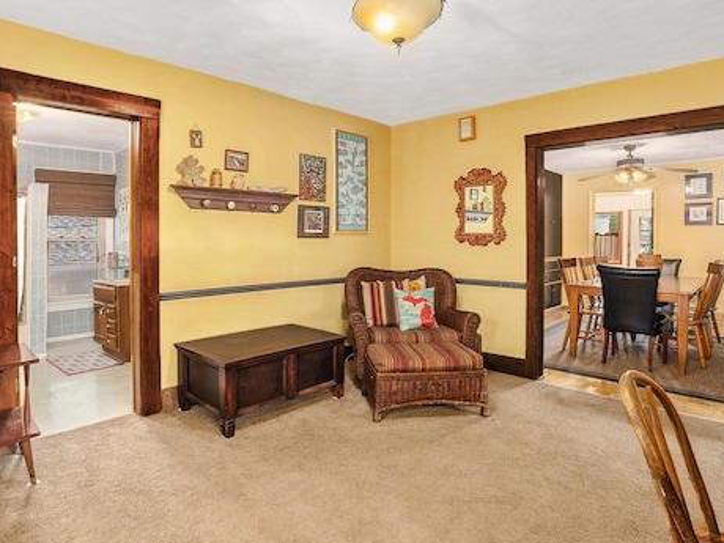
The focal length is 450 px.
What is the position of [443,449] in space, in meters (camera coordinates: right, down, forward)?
(0.47, 1.05, 2.79)

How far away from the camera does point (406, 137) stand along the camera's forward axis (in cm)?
493

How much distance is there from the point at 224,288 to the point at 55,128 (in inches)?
107

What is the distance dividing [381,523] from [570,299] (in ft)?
12.1

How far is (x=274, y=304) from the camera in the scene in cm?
397

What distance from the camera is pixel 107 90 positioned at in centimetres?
285

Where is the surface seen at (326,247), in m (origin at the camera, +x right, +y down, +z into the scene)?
(-0.36, -0.24, 4.43)

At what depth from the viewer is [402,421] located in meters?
3.19

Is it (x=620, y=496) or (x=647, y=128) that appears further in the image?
(x=647, y=128)

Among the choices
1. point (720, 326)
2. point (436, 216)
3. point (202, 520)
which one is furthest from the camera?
point (720, 326)

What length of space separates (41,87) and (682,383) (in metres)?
5.27

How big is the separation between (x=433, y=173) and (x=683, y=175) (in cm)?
496

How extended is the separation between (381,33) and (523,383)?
3.14m

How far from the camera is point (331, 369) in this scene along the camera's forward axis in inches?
139

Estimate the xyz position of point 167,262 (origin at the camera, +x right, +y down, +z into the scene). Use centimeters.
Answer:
(-142, -7, 322)

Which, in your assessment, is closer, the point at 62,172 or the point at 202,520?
the point at 202,520

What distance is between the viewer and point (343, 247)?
4599 mm

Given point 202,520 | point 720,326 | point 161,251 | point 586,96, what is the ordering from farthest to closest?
point 720,326
point 586,96
point 161,251
point 202,520

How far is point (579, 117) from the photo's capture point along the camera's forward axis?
382cm

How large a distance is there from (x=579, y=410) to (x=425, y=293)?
1426mm

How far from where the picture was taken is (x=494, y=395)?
3725 mm

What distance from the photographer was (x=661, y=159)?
6692 mm

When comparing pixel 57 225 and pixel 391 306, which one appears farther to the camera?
pixel 57 225
